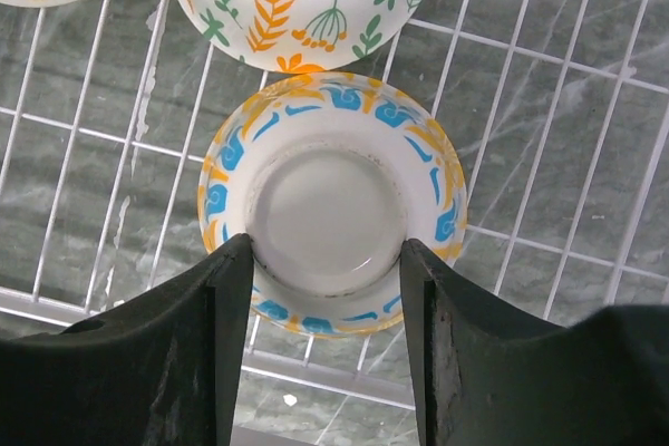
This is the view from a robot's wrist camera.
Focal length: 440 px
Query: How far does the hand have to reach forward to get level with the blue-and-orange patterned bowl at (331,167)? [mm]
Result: 16 mm
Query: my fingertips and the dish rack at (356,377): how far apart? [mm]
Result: 138 mm
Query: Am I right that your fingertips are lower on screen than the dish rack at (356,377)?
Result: no
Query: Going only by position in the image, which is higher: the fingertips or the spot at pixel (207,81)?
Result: the spot at pixel (207,81)
